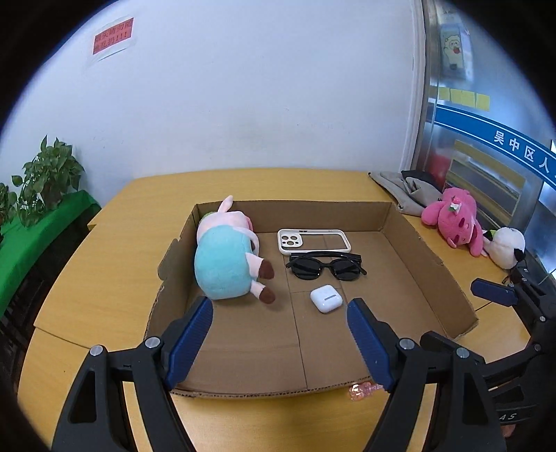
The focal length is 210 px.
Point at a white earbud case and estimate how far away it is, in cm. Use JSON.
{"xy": [326, 298], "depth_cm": 30.5}
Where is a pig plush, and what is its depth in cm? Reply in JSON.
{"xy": [226, 259], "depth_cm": 27.6}
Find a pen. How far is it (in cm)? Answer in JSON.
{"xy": [361, 389], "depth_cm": 19.9}
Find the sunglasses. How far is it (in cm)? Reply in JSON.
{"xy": [324, 264], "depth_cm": 39.0}
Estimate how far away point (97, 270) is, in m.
0.349
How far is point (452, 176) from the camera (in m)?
0.695
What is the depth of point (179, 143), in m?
0.749
